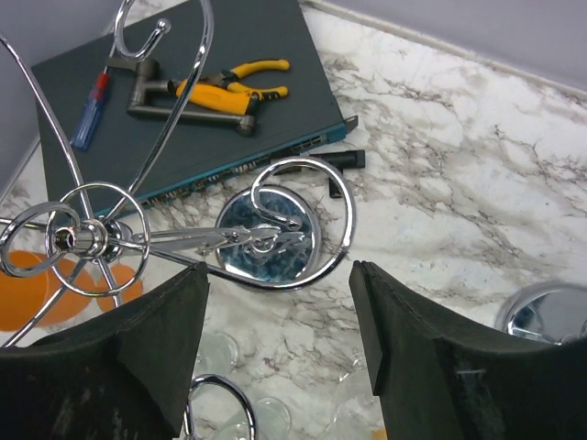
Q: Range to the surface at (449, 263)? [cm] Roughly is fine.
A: Roughly 45 centimetres.
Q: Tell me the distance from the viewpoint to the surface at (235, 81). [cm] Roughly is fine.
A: That's 50 centimetres.
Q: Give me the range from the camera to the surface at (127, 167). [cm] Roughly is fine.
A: It's 51 centimetres away.
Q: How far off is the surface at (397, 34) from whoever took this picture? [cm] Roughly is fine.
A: 53 centimetres, roughly.
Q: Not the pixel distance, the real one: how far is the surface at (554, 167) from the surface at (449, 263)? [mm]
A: About 182 millimetres, straight-line.
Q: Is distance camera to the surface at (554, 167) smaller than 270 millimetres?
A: no
